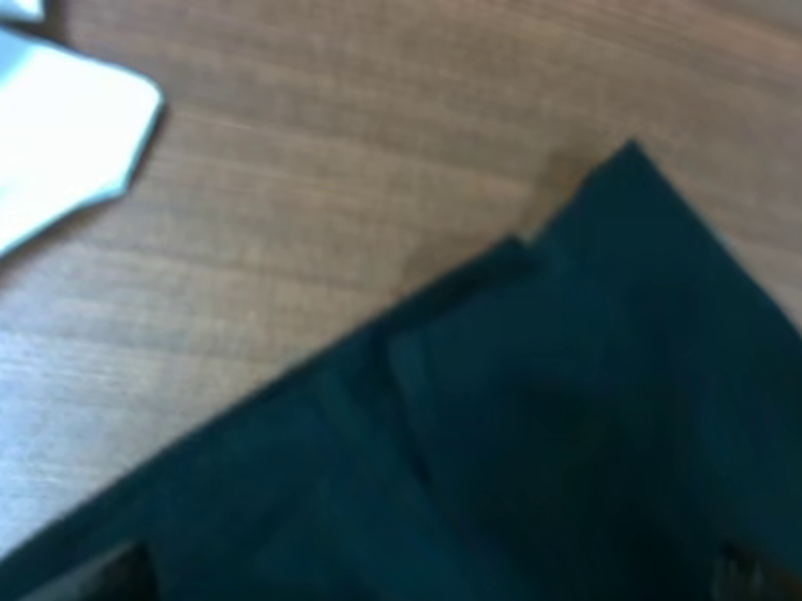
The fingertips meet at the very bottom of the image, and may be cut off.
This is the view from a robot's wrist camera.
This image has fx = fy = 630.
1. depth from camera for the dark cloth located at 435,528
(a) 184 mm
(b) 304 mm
(a)
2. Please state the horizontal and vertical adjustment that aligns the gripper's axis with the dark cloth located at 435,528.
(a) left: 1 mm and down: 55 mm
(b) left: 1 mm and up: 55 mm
(a)
